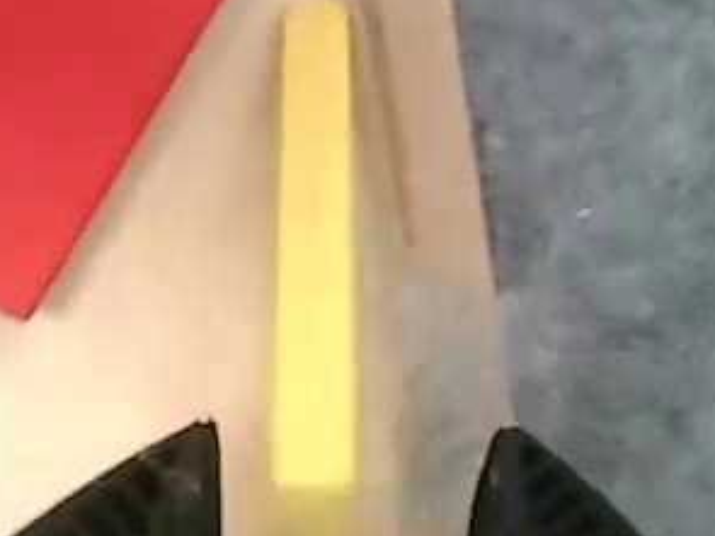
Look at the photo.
Which of the two, the spot at (328, 391) or the spot at (117, 166), is further from the camera? Answer: The spot at (117, 166)
How distant is the spot at (122, 49) from the spot at (328, 391), in centimeters? Answer: 5.0 cm
How far back from the lens is the spot at (672, 168), in centimeters? Answer: 16.3 cm
Which is the closer of the two, the spot at (27, 311) or the spot at (604, 532)? Answer: The spot at (604, 532)
how about the spot at (122, 49), is it farther than 8.9 cm from the camera
Reply YES or NO. Answer: YES
How far apart are the spot at (27, 311) and the spot at (117, 166) in real space, point to point, in centimeters? Answer: 2.2 cm
I'd like the distance from the camera to the spot at (628, 386). In centimeters, please. Answer: 17.3 cm
